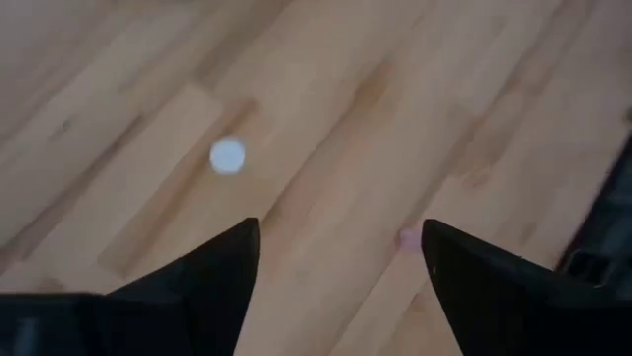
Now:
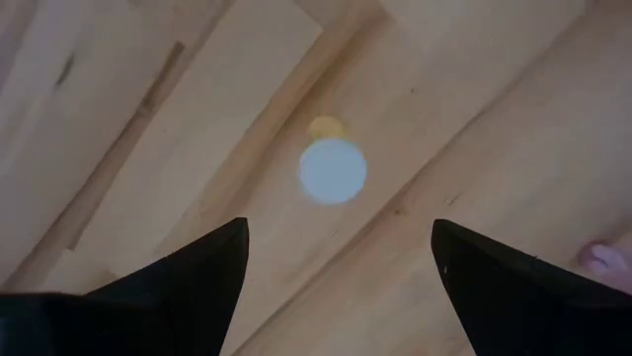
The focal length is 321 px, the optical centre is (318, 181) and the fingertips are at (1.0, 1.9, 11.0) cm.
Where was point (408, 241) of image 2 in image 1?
[287, 236]
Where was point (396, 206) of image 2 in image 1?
[276, 210]
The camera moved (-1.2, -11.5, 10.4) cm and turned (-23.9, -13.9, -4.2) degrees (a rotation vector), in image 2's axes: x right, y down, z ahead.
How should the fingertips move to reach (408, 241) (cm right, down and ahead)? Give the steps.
Match in image 1: (287, 236)
Lens distortion: small
Without the rotation = (287, 236) rotated by (23.9, 13.9, 4.2) degrees = (368, 100)
Shift in y = 100 − 241 = -141 px
Pixels from centre = 100 − 181 = -81 px
Depth = (focal length × move down − pixels from centre × move ahead) / shift = (321 × (-11.5) − (-81) × 10.4) / (-141) = (-3691.5 − (-842.4)) / (-141) = -2849.1 / (-141) = 20.2 cm
Right of the camera = (x − centre x) × depth / focal length = (408 − 318) × 20.2 / 321 = 5.7 cm
Down from the camera = (y − centre y) × depth / focal length = (241 − 181) × 20.2 / 321 = 3.8 cm
Offset = (right, down, depth) − fingertips = (5.7, 3.8, 20.2) − (1.0, 1.9, 11.0) = (4.7, 1.9, 9.2) cm
Between the fingers? no
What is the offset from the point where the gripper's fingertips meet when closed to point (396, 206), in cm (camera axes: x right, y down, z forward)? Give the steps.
Match in image 1: (276, 210)
Lens distortion: small
Without the rotation = (276, 210) rotated by (23.9, 13.9, 4.2) degrees = (358, 71)
Shift in y = 71 − 206 = -135 px
Pixels from centre = 71 − 181 = -110 px
Depth = (focal length × move down − pixels from centre × move ahead) / shift = (321 × (-11.5) − (-110) × 10.4) / (-135) = (-3691.5 − (-1144)) / (-135) = -2547.5 / (-135) = 18.9 cm
Right of the camera = (x − centre x) × depth / focal length = (396 − 318) × 18.9 / 321 = 4.6 cm
Down from the camera = (y − centre y) × depth / focal length = (206 − 181) × 18.9 / 321 = 1.5 cm
Offset = (right, down, depth) − fingertips = (4.6, 1.5, 18.9) − (1.0, 1.9, 11.0) = (3.6, -0.4, 7.9) cm
Between the fingers? no
